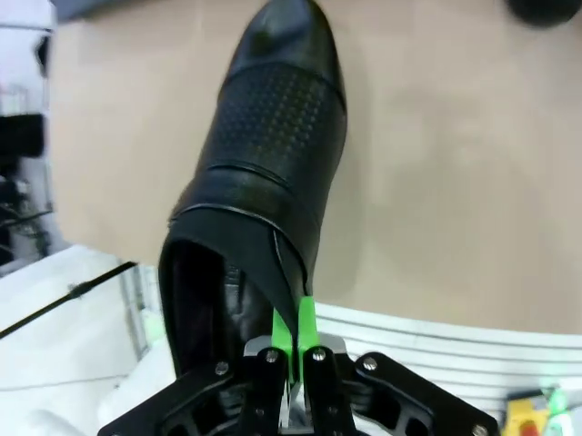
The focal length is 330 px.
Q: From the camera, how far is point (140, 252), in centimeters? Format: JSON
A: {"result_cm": 41.8}
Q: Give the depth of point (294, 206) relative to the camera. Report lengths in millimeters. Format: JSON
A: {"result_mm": 148}
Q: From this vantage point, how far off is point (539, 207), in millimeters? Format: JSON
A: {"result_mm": 244}
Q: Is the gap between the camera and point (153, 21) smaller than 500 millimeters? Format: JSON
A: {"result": true}
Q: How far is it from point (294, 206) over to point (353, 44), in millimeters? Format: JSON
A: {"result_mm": 202}
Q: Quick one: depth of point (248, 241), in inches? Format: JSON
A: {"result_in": 5.2}
